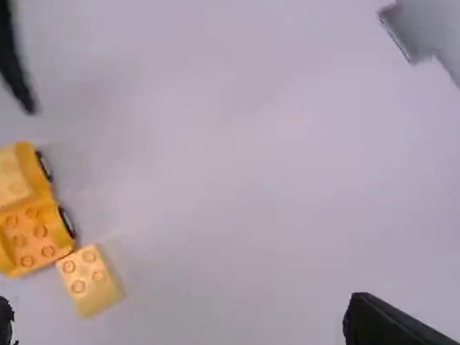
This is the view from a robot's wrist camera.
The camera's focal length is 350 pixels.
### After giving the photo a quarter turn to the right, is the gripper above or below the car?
Below

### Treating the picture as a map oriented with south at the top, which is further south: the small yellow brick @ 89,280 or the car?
The car

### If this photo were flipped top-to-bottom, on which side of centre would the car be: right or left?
Left

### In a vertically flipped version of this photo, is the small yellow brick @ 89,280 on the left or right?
Left

